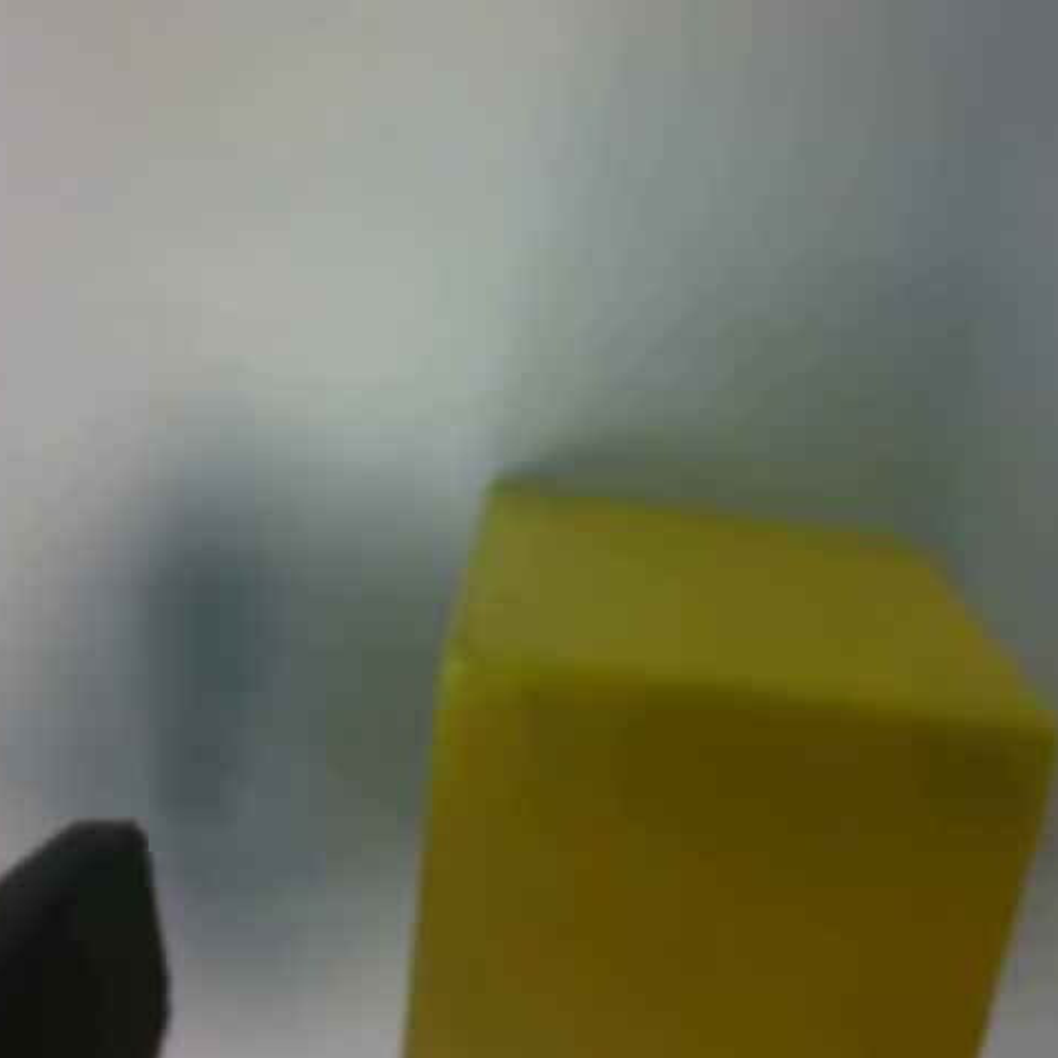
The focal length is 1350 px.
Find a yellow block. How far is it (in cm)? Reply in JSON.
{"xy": [744, 766], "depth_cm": 8.8}
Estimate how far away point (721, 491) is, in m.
0.121
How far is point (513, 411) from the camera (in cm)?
11.8
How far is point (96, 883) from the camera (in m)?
0.106
